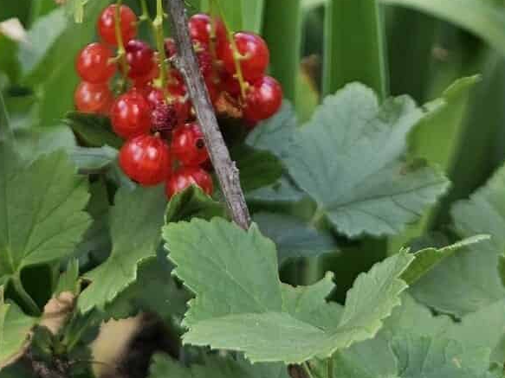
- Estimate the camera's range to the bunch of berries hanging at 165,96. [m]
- ~0.306 meters
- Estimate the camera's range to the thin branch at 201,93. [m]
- ~0.294 meters
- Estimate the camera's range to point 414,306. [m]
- ~0.339 meters
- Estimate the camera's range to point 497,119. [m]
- ~0.516 meters
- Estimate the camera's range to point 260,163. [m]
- ~0.320 meters
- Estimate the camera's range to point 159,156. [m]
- ~0.306 meters
